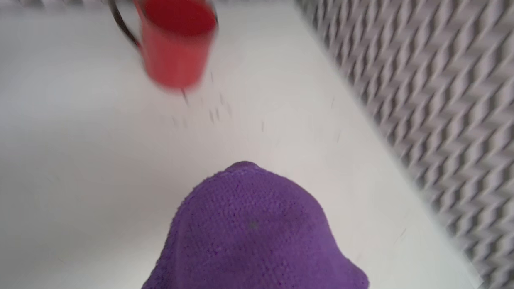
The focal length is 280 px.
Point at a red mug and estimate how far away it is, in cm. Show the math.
Pixel: (177, 16)
Edges: (139, 50), (211, 6)
Size in pixels = √((211 - 139)² + (50 - 6)²) = 84 px
Physical size ≈ 10.6 cm
Depth = focal length × physical size / size in pixels = 280 × 10.6 / 84 = 35.3 cm
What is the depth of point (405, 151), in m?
0.52
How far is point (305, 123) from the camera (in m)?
0.46
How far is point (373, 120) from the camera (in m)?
0.54
